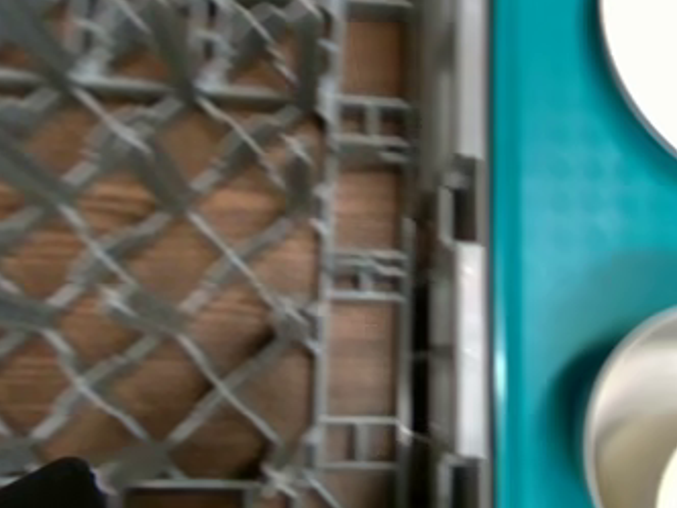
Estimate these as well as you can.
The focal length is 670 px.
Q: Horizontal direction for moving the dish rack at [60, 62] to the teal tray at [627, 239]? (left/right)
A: right
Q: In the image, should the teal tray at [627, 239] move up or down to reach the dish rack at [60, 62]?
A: up
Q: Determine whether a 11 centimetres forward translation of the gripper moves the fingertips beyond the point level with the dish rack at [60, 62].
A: nope
